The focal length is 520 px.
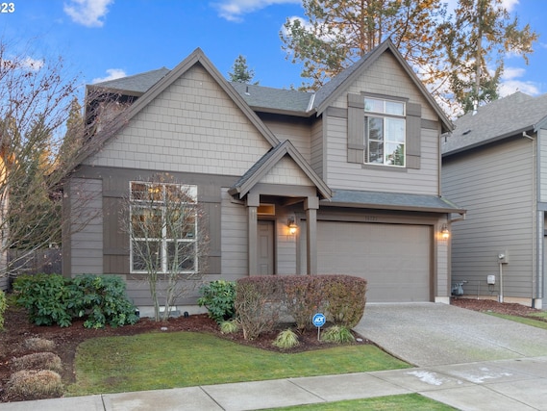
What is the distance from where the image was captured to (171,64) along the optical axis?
14.9m

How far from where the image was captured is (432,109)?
14.3 meters

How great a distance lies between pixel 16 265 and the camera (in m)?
12.1

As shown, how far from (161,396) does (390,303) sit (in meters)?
8.71

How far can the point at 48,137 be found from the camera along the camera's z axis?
833cm

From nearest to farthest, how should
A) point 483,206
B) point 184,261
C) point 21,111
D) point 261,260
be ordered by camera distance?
point 21,111 < point 184,261 < point 261,260 < point 483,206

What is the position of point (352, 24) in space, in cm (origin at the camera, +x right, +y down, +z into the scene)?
(385, -882, 2540)

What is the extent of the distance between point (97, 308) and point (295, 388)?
4.50m

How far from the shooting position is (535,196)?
14.4m

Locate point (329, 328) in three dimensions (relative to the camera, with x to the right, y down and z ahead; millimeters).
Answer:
(972, 2146, 9077)

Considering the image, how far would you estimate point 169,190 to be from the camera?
9.93m

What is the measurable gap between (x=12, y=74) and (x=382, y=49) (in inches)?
367

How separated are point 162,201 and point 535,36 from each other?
990 inches

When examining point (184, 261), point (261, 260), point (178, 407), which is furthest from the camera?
point (261, 260)

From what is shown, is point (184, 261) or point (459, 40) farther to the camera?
point (459, 40)

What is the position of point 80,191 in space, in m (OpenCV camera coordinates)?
(-3.73, -0.28, 10.09)

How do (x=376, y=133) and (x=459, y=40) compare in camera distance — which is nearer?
(x=376, y=133)

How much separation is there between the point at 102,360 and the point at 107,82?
708cm

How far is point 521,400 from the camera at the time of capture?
19.7 ft

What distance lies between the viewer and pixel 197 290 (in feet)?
35.5

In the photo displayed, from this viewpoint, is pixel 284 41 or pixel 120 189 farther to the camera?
pixel 284 41

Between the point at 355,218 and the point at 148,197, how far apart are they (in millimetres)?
5605

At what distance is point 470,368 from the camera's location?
7.65 metres
